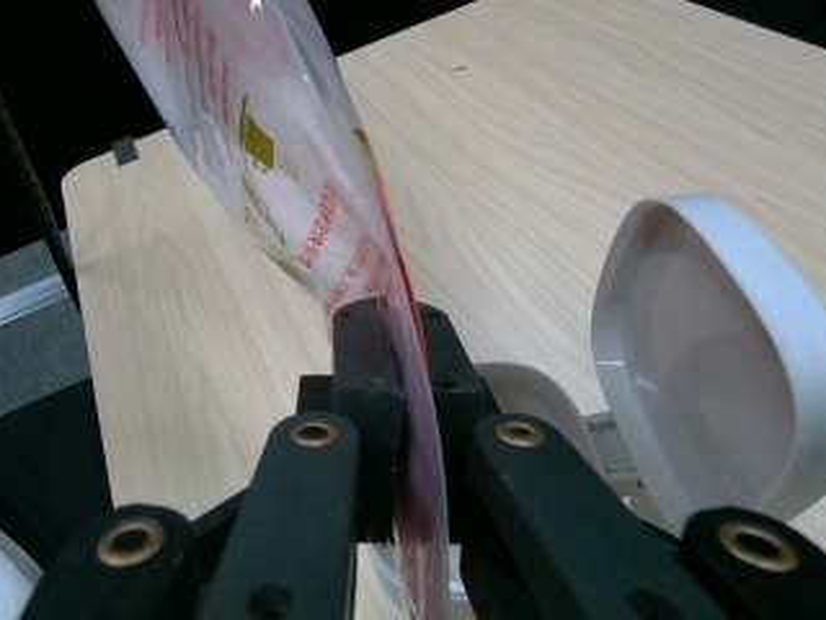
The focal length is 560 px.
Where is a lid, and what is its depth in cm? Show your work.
Location: (726, 370)
Edges: (654, 203), (788, 517)
Apparent size = √((788 − 654)² + (517 − 203)²) = 341 px
True size ≈ 7.1 cm
Distance from the camera = focal length × true size ÷ apparent size = 560 × 7.1 ÷ 341 = 11.7 cm
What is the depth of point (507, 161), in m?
0.42
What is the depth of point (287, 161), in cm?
13.5
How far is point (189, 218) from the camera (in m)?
0.45
